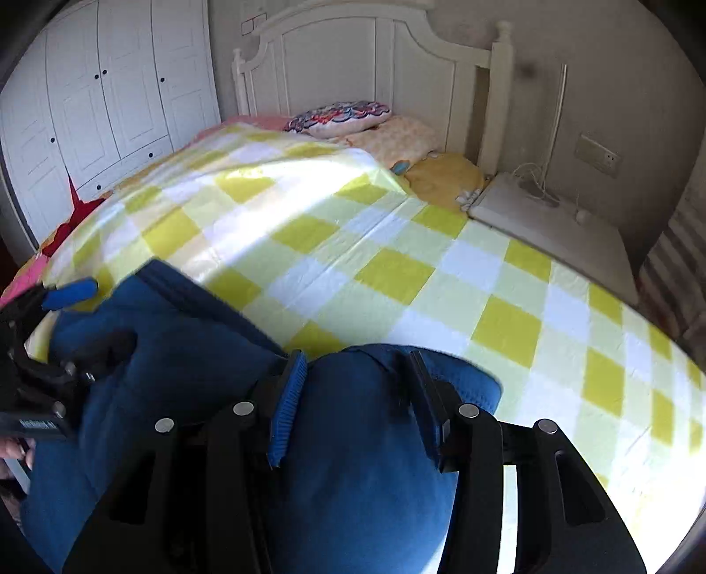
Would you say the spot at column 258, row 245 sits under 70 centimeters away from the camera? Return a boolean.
True
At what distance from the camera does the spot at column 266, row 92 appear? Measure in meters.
1.203 meters
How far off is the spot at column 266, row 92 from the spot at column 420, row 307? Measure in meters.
1.652 meters
